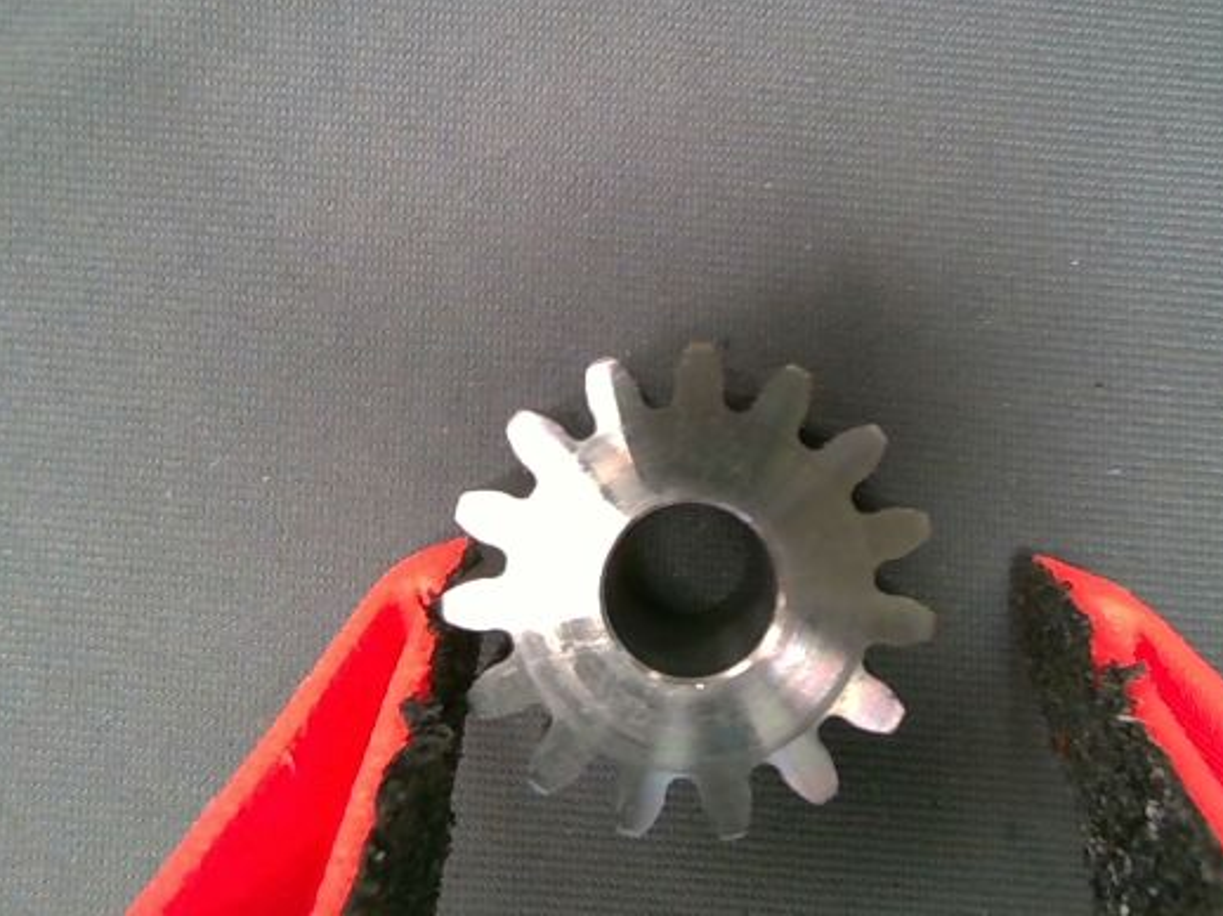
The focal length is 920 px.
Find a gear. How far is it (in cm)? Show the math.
Location: (718, 716)
Opposite edges: (461, 585), (898, 595)
Size in pixels = √((898 − 461)² + (595 − 585)²) = 437 px
True size ≈ 4.2 cm
Distance from the camera = focal length × true size ÷ size in pixels = 920 × 4.2 ÷ 437 = 8.8 cm
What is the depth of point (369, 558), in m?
0.10
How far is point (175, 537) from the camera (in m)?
0.10
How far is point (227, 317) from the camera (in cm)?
10.0
